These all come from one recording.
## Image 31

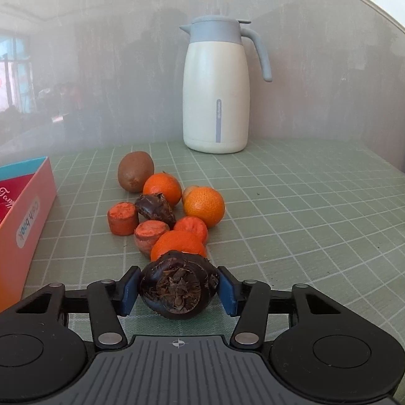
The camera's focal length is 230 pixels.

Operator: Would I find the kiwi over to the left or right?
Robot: left
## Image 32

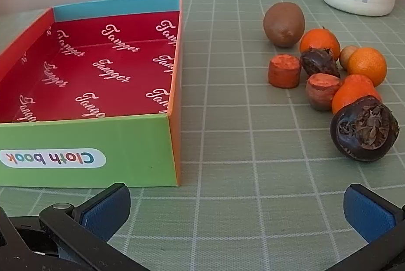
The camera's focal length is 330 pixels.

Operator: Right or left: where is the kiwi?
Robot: right
